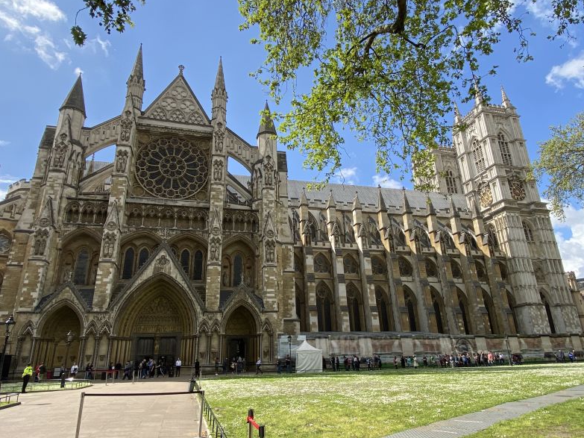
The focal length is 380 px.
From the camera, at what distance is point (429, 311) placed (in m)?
41.6

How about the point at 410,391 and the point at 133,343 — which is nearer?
the point at 410,391

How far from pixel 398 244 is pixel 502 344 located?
16.4 m

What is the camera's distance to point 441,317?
4458 centimetres

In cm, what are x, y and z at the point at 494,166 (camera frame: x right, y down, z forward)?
(2970, -776, 5534)

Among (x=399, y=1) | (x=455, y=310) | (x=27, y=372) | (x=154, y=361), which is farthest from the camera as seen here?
(x=455, y=310)

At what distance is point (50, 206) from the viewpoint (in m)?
25.2

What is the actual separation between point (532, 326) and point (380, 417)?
47255 millimetres

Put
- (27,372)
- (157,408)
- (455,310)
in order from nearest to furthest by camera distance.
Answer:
(157,408) → (27,372) → (455,310)

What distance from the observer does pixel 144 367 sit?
24.4 meters

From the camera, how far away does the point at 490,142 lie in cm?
5741

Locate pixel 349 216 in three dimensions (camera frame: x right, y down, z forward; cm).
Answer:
(749, -37, 4904)

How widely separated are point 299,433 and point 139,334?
2202 centimetres

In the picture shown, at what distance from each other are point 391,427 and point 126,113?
2905 cm

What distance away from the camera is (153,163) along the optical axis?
2994 cm

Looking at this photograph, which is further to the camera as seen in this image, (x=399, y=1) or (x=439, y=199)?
(x=439, y=199)

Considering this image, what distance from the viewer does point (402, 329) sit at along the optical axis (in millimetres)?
39636

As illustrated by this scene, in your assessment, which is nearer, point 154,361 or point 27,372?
point 27,372

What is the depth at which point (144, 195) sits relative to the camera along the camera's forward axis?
94.3ft

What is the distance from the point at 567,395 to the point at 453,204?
45.5m

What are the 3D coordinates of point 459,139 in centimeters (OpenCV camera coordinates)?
(2828, -1348, 6382)

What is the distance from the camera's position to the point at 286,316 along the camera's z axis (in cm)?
2771

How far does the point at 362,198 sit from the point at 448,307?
63.1 ft
